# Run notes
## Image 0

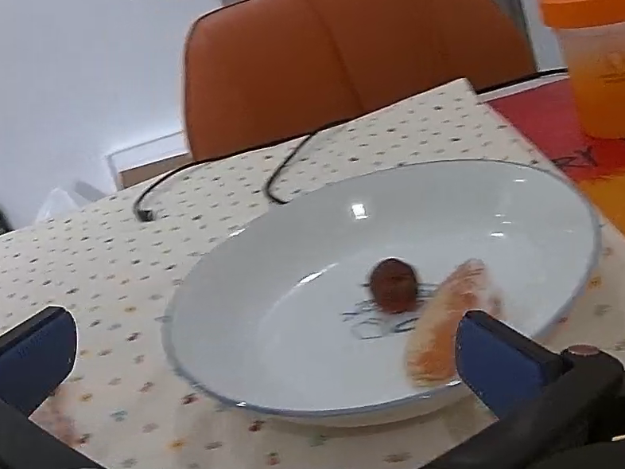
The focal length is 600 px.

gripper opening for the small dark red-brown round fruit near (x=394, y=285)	24 millimetres
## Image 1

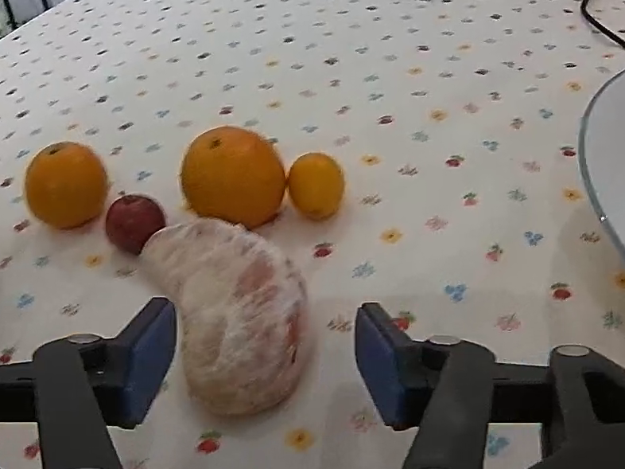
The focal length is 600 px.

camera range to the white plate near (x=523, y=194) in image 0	294 millimetres
